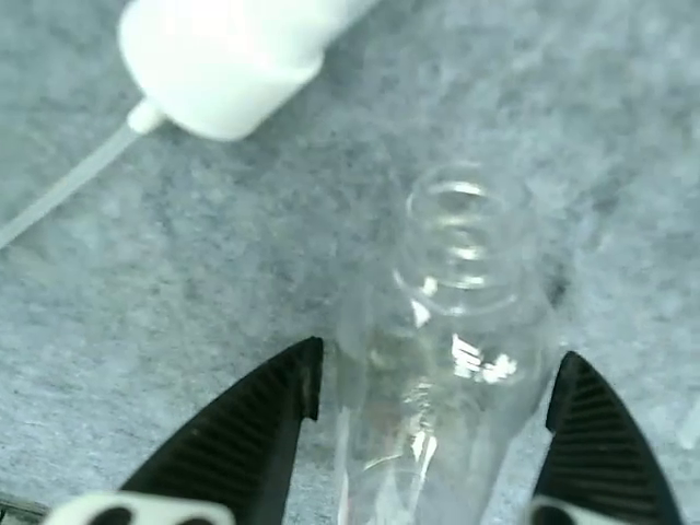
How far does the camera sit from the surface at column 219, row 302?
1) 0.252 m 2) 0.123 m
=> 2
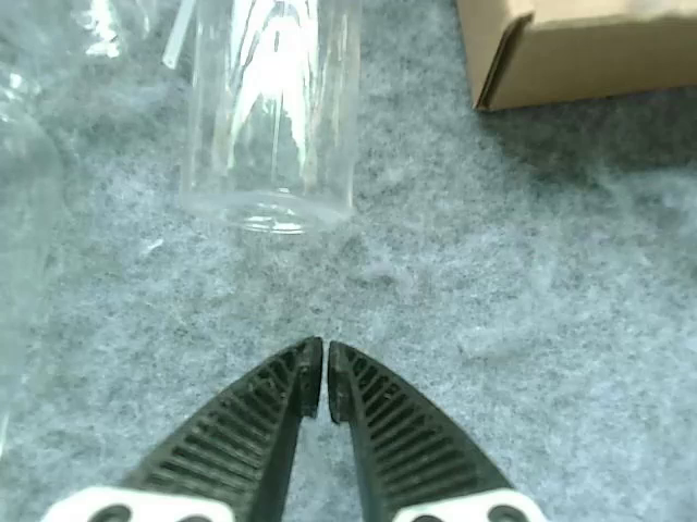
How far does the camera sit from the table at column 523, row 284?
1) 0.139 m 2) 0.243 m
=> 1
